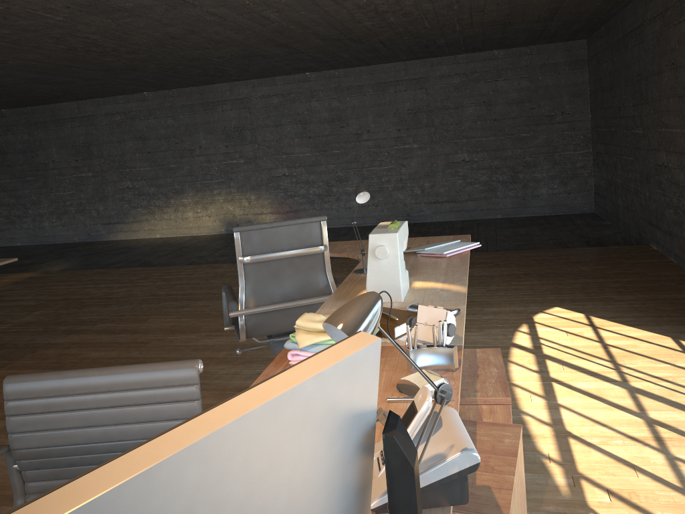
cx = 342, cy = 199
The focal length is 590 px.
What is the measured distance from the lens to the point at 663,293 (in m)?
4.43

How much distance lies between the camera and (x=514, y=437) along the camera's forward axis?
1.50 m

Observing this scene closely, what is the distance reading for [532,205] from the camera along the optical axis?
9.20 metres

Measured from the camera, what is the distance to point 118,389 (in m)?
1.43

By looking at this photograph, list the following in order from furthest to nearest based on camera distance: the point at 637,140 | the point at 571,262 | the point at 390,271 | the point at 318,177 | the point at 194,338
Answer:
the point at 318,177
the point at 637,140
the point at 571,262
the point at 194,338
the point at 390,271

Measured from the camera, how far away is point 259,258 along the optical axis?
269 centimetres

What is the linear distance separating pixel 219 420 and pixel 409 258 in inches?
99.1

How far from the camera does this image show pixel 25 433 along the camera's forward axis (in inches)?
56.5

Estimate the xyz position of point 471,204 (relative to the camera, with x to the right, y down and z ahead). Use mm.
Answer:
(2051, 77, 9404)

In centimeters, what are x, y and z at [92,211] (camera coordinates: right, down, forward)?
(-464, 23, 1096)

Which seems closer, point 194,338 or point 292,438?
point 292,438

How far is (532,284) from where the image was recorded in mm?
5025

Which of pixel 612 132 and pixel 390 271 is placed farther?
pixel 612 132

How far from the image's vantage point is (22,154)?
11.2 m

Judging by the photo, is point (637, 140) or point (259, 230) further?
point (637, 140)

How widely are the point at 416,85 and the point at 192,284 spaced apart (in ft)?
16.3

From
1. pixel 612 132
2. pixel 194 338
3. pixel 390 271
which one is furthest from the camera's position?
pixel 612 132

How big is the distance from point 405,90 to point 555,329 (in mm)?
6146

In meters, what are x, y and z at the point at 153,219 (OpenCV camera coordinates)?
(-3.43, 0.37, 10.70)

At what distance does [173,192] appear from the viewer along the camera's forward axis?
10545 millimetres

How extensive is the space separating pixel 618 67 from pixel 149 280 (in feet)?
19.5

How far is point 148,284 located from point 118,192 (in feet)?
16.2

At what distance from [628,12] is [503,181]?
11.3 feet
